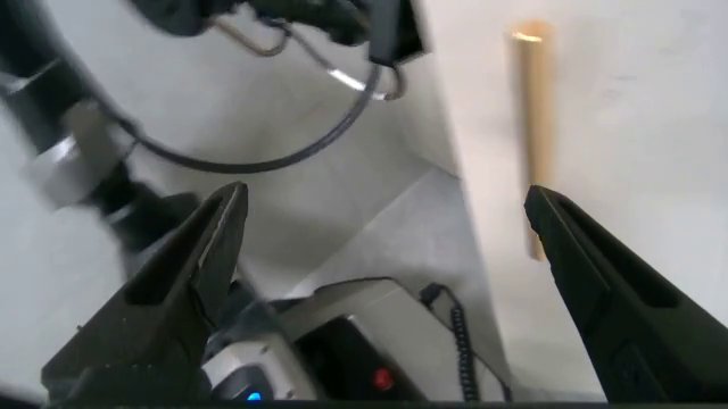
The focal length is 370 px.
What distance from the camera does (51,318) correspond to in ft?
2.43

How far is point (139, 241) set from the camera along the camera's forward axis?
0.52m

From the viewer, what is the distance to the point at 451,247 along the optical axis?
0.92m

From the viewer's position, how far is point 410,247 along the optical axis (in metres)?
0.96

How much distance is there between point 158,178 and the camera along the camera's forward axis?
29.00 inches

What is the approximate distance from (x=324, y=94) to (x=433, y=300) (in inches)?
19.79

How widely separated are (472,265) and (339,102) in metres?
0.49

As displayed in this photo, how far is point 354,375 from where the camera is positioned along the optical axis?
0.62m

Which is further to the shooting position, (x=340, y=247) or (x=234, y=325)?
(x=340, y=247)

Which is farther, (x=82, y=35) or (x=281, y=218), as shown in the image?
(x=281, y=218)

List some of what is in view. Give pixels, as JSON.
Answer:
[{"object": "handle", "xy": [532, 135]}]

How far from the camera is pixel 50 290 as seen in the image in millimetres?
713

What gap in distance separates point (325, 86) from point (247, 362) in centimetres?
61.0

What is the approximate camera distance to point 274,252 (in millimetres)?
992

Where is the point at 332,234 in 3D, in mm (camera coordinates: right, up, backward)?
(-80, -87, -1053)

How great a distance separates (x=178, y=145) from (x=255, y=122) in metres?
0.16

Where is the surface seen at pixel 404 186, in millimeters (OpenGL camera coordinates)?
(127, 50, -1091)

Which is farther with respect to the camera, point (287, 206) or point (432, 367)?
point (287, 206)
